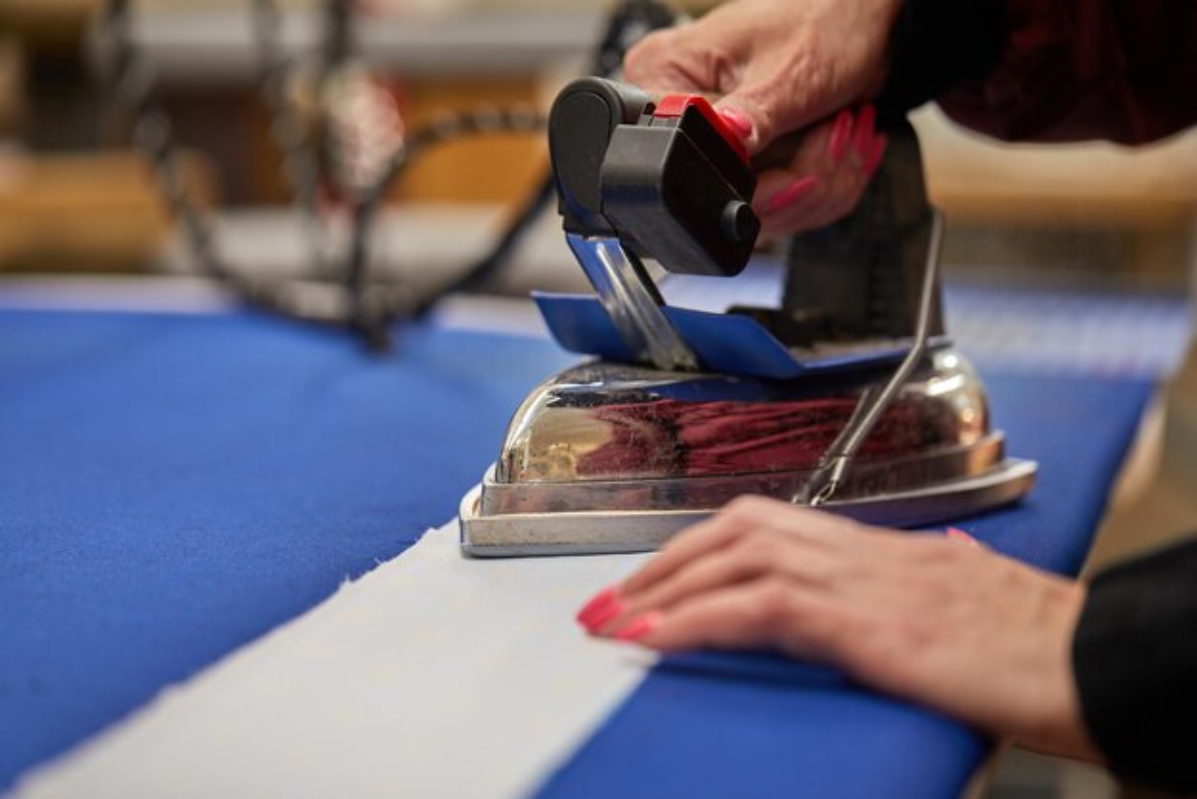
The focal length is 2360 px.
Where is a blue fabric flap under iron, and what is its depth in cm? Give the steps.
Pixel: (704, 339)
Edges: (544, 316), (945, 343)
Span in pixels = √((945 − 544)² + (343 − 316)²) = 402 px
Actual span ≈ 14.5 cm
Depth = focal length × actual span / span in pixels = 2360 × 14.5 / 402 = 85.1 cm
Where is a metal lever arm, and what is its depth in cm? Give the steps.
Pixel: (882, 398)
Edges: (817, 505), (939, 215)
Span in pixels = √((939 − 817)² + (505 − 215)²) = 315 px
Actual span ≈ 11.2 cm
Depth = focal length × actual span / span in pixels = 2360 × 11.2 / 315 = 83.9 cm
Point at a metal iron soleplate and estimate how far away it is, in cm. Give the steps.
Pixel: (672, 522)
Edges: (465, 539), (1033, 482)
Span in pixels = √((1033 − 465)² + (539 − 482)²) = 571 px
Actual span ≈ 19.6 cm
Depth = focal length × actual span / span in pixels = 2360 × 19.6 / 571 = 81.0 cm
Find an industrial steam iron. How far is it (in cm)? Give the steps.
Pixel: (731, 371)
Edges: (547, 320), (1035, 469)
Span in pixels = √((1035 − 547)² + (469 − 320)²) = 510 px
Actual span ≈ 18.0 cm
Depth = focal length × actual span / span in pixels = 2360 × 18.0 / 510 = 83.3 cm
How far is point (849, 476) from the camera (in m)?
0.842
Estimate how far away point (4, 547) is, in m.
0.831
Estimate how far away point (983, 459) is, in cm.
90.6
